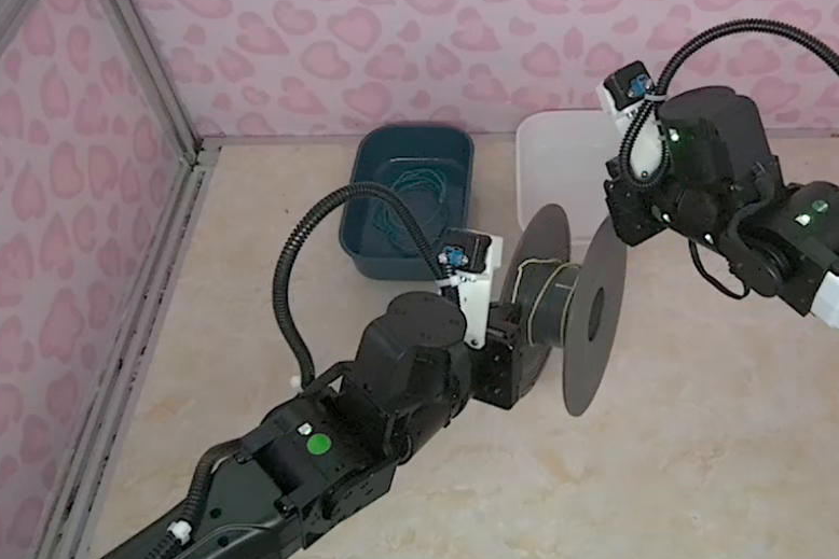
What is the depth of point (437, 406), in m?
0.599
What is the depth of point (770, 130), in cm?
126.6
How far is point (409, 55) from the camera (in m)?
1.154
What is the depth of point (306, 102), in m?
1.213
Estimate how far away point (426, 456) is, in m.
0.917
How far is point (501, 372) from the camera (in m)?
0.649
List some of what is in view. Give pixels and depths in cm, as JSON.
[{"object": "dark teal plastic bin", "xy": [392, 221], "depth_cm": 109.2}, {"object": "green cable", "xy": [385, 223], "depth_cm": 111.0}]
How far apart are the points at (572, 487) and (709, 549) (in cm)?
15.8
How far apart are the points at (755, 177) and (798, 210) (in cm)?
4.0
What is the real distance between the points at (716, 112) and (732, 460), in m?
0.511
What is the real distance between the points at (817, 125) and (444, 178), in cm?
59.6
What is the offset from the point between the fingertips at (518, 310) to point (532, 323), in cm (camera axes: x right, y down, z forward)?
1.3, 1.5, 2.2
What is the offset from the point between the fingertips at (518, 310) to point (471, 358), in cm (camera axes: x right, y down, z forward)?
-3.5, 2.4, -10.9
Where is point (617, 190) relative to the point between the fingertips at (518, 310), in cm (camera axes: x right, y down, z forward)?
8.5, -11.1, -7.1
